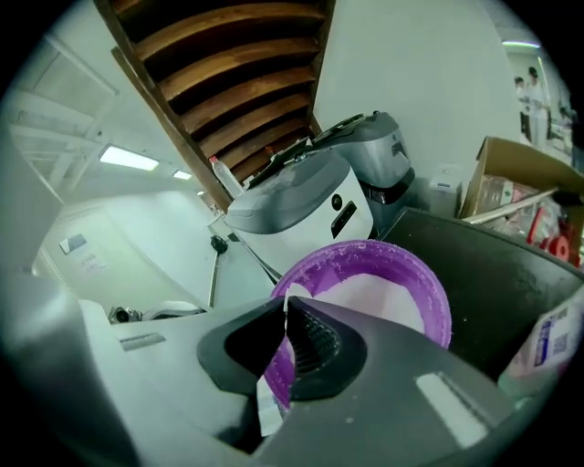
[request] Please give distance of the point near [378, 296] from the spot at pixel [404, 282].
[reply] about 42 mm
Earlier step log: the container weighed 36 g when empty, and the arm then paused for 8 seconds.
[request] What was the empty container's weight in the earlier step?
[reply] 36 g
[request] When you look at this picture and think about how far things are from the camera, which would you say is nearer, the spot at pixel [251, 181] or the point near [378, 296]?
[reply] the point near [378, 296]
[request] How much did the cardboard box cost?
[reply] The photo gives no way to tell what the box cost.
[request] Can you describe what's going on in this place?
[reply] This is a wide, fisheye view of a bright indoor space with pale walls, ceiling lights and a slatted brown wooden structure overhead. A gripper reaches toward a purple round container with something white inside, near a dark surface and some grey-and-white machines. A cardboard box of odds and ends sits to the right, and people in light clothing stand in the background.
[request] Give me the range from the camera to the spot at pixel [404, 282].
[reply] about 116 mm
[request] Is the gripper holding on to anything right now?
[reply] Its jaws are over the purple container and seem to be by something white, but I can't tell for sure whether they're gripping it.
